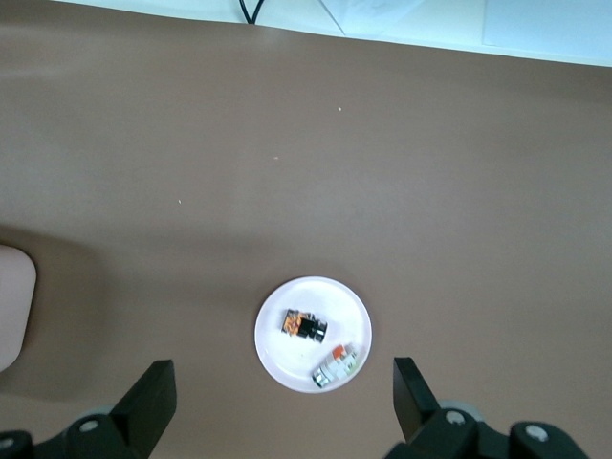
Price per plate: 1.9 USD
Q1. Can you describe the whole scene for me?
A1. A round white plate holding two small objects with orange parts sits on a plain brownish surface. Dark gripper fingers show at the bottom corners, and part of a pale rounded object is at the left edge. A light-coloured area with a bit of dark cable runs along the top.

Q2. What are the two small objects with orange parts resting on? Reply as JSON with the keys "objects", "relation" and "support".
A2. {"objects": "two small objects with orange parts", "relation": "on", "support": "round white plate"}

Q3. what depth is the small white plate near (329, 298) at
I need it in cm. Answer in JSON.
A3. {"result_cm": 59.5}

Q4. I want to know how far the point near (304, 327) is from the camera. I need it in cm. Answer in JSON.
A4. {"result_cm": 56.9}

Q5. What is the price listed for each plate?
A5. Each plate is listed at 1.9 USD.

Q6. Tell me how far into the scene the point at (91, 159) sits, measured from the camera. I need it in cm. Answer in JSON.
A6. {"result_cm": 58.2}

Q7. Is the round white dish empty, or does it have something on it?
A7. It has something on it.

